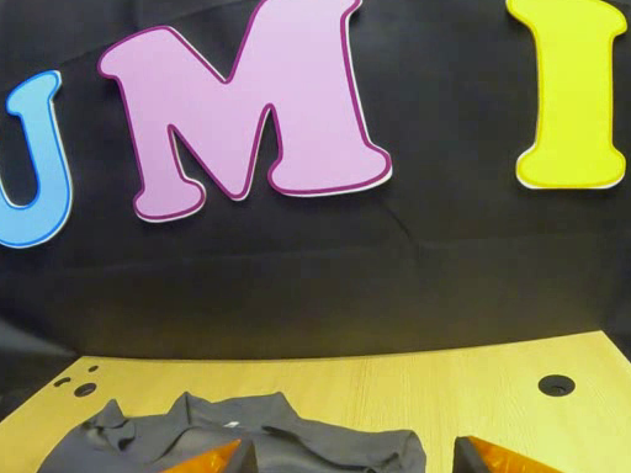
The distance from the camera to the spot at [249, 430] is eighteen inches.
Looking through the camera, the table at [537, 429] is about fourteen inches away.
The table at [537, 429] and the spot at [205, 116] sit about twenty-three inches from each other.
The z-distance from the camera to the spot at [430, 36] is fifteen inches.
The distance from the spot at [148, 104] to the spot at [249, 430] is twenty inches.
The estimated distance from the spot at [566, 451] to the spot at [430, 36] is twenty-two inches.
